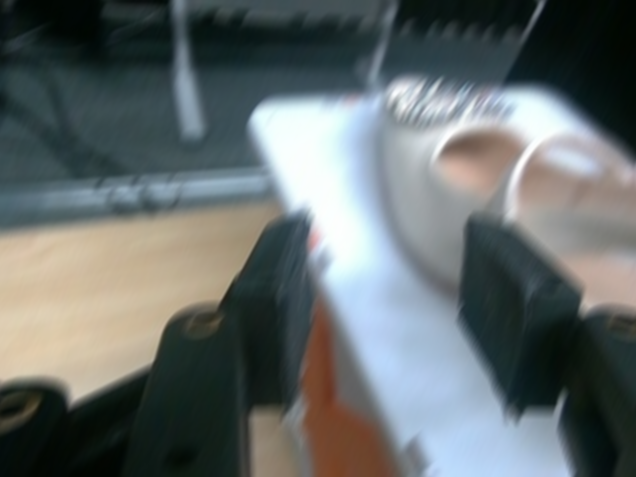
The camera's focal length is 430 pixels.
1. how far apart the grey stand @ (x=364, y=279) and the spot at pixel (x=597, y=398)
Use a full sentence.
The actual distance between the grey stand @ (x=364, y=279) and the spot at pixel (x=597, y=398) is close to 12.1 cm.
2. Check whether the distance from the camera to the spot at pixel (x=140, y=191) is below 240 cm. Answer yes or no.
yes
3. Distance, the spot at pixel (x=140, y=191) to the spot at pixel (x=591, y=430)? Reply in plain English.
Straight-line distance, the spot at pixel (x=140, y=191) to the spot at pixel (x=591, y=430): 127.9 cm.
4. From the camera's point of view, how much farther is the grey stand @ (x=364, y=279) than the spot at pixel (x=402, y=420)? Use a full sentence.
The depth offset of the grey stand @ (x=364, y=279) relative to the spot at pixel (x=402, y=420) is 3.5 cm.
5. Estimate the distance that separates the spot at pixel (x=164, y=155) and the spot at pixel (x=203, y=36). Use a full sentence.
The actual distance between the spot at pixel (x=164, y=155) and the spot at pixel (x=203, y=36) is close to 76.8 cm.
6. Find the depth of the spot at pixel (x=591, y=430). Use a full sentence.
The distance between the camera and the spot at pixel (x=591, y=430) comes out to 6.3 cm.
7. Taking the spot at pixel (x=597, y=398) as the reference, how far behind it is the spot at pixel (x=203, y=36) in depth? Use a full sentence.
The distance from the camera to the spot at pixel (x=203, y=36) exceeds that to the spot at pixel (x=597, y=398) by 175.0 cm.
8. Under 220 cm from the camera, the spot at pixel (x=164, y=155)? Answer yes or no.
yes
